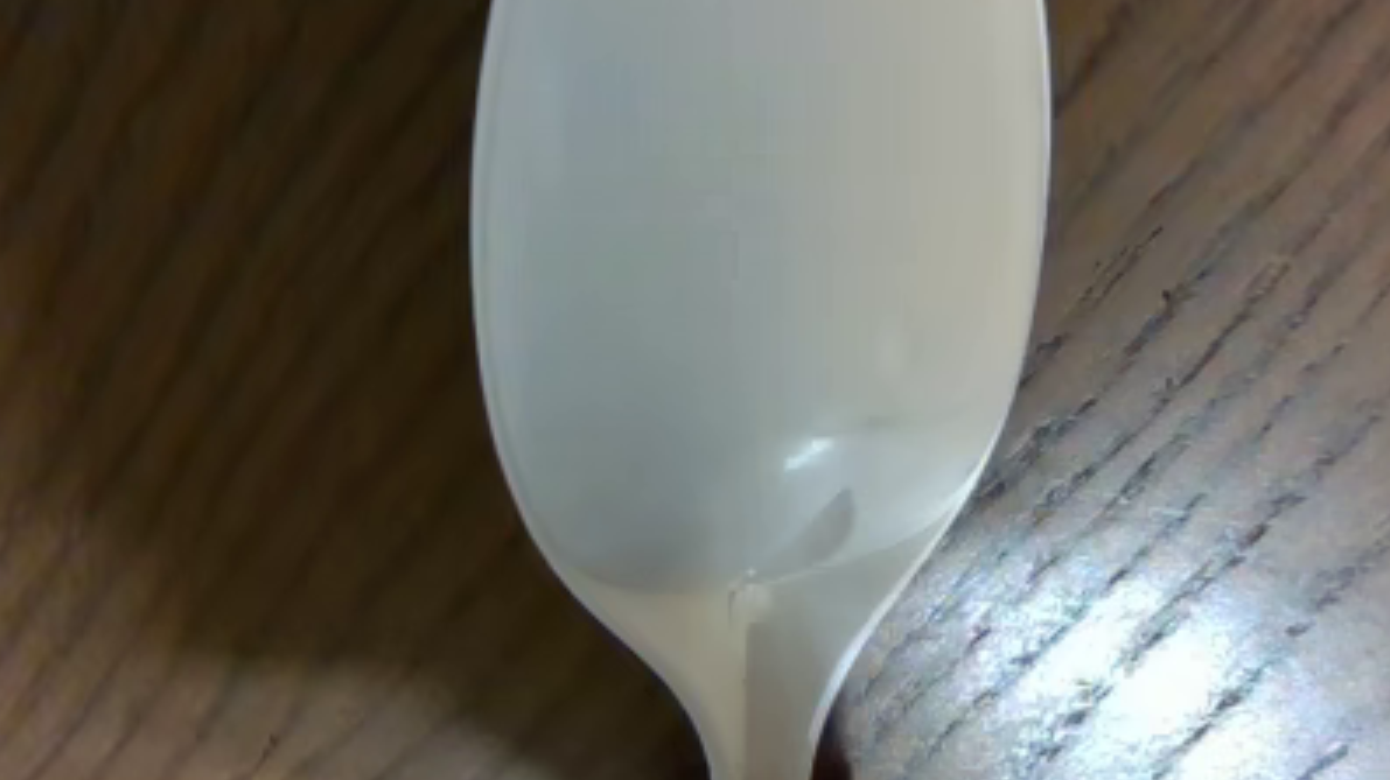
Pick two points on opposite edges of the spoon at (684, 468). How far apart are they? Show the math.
Physical size ≈ 3.3 cm
Opposite edges: (505, 468), (978, 468)
Size in the image = 978 - 505 = 473 px
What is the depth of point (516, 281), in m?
0.073
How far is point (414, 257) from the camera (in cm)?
7.5
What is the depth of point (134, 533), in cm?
8.4
